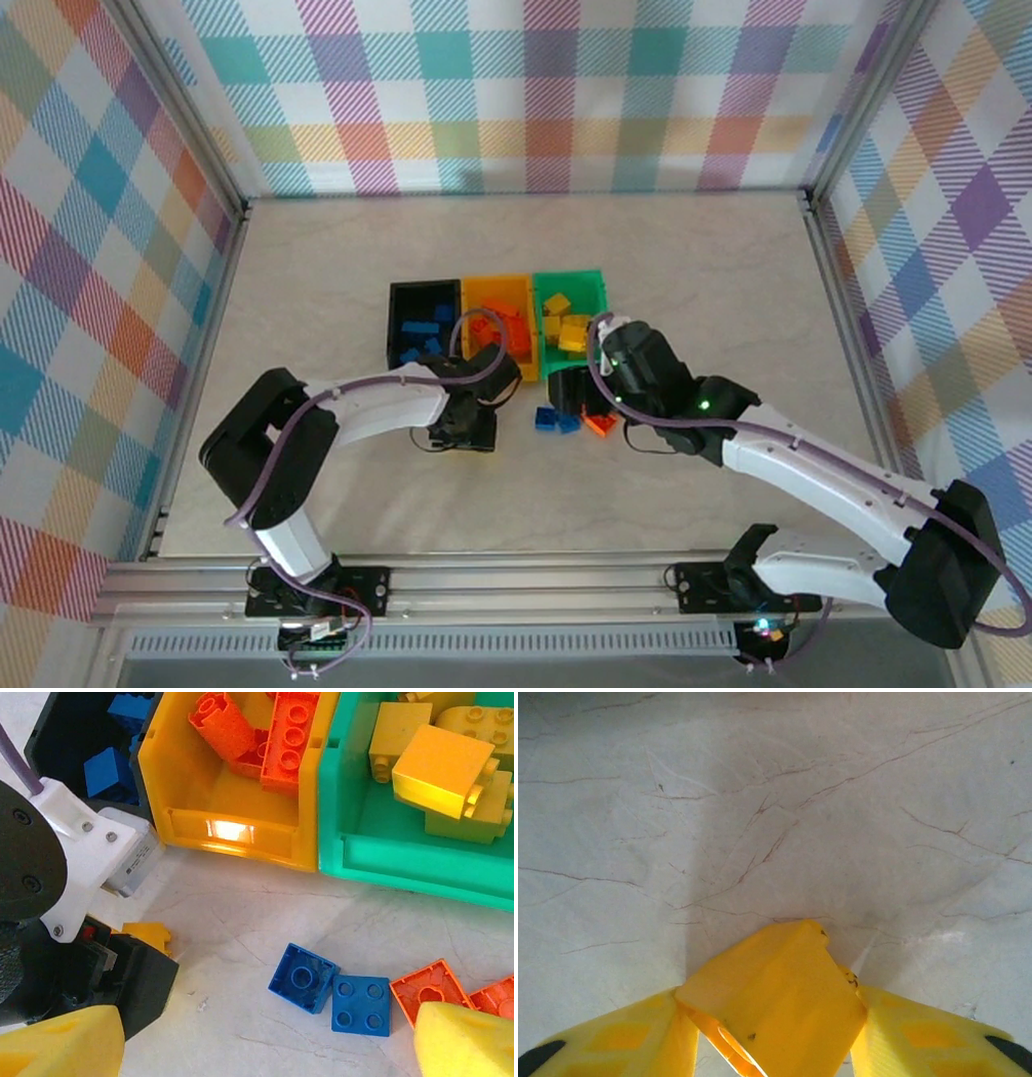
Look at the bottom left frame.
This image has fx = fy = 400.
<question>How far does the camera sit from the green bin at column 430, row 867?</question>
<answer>Close to 21.2 centimeters.</answer>
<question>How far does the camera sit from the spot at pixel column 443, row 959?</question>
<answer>Close to 21.3 centimeters.</answer>
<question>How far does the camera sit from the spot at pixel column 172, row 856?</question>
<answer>Close to 32.8 centimeters.</answer>
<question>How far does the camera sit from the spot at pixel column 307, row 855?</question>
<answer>Close to 24.0 centimeters.</answer>
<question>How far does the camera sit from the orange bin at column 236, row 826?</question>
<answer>Close to 25.6 centimeters.</answer>
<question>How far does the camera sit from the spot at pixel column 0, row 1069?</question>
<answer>Close to 7.2 centimeters.</answer>
